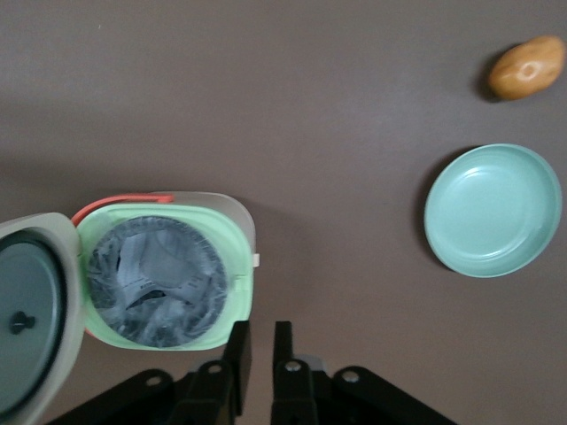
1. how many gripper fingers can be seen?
there are two gripper fingers.
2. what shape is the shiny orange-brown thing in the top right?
it's a rounded oval, a bit like a potato.
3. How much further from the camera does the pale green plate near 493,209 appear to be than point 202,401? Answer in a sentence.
Along the optical axis, the pale green plate near 493,209 is offset behind point 202,401 by 42.0 cm.
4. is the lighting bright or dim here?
fairly dim
